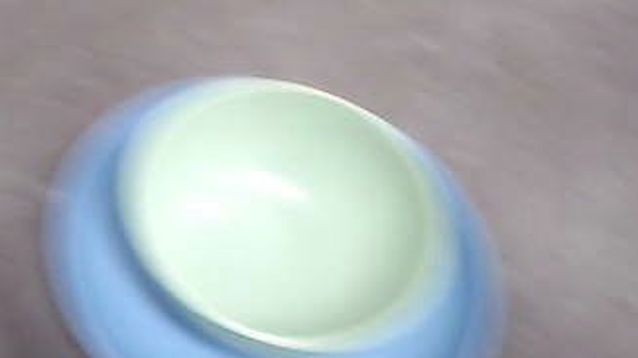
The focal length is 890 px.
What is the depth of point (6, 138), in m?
0.447
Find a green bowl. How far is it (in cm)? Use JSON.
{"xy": [278, 207], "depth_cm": 44.1}
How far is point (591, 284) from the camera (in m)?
0.455
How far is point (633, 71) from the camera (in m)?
0.559
